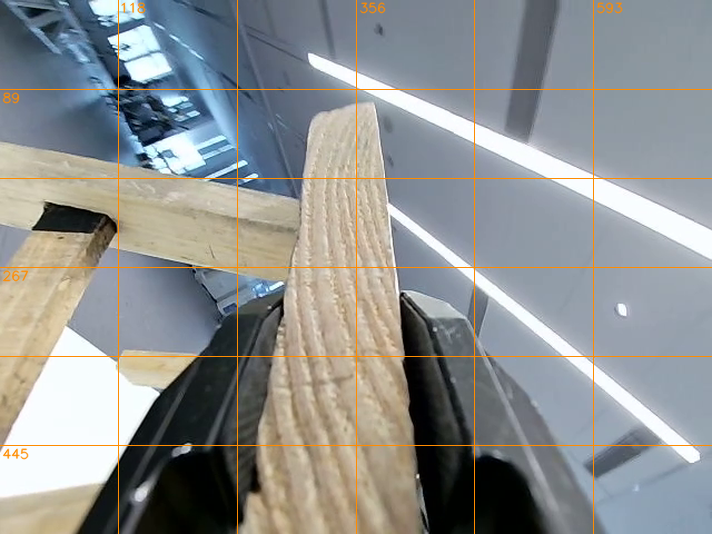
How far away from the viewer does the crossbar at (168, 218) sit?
Roughly 12.5 cm.

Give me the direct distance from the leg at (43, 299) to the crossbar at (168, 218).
Roughly 4.9 cm.

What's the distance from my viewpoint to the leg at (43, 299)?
Roughly 11.6 cm.

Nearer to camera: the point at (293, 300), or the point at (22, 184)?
The point at (293, 300).

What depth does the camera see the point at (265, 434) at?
Roughly 6.2 cm.

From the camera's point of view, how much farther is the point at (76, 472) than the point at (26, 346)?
Roughly 27.3 cm.

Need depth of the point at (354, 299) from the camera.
Roughly 7.9 cm.

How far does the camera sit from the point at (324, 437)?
Roughly 6.1 cm.

